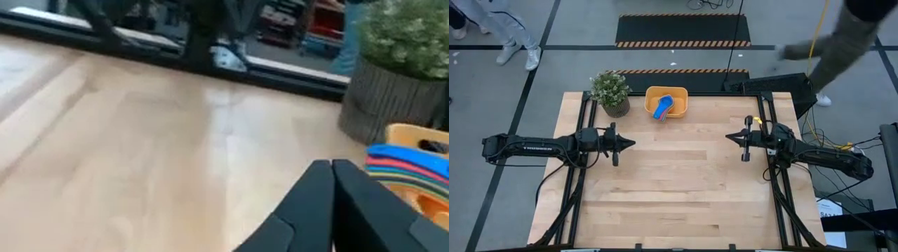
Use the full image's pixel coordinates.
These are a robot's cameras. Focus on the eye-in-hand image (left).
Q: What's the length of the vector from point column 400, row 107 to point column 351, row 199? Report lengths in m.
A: about 0.527 meters
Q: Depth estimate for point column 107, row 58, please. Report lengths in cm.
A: about 71.8 centimeters
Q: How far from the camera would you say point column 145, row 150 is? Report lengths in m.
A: about 0.477 meters
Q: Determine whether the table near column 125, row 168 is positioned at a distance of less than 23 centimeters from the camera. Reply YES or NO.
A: NO
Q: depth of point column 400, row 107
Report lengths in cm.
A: about 55.8 centimeters
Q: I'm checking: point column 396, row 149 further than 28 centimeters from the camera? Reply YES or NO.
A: YES
